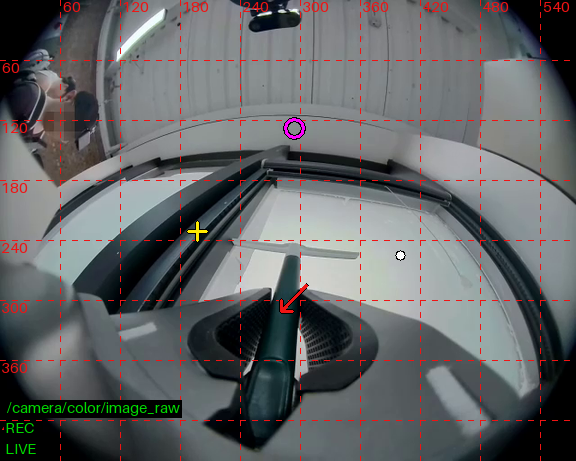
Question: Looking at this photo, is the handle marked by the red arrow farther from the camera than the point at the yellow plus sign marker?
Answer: Nope.

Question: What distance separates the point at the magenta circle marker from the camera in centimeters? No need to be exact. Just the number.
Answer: 97

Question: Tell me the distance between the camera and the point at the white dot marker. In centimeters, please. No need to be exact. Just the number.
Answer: 26

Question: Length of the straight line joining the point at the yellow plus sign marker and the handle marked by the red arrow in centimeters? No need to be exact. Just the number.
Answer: 16

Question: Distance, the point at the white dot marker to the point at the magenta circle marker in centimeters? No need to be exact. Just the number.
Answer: 113

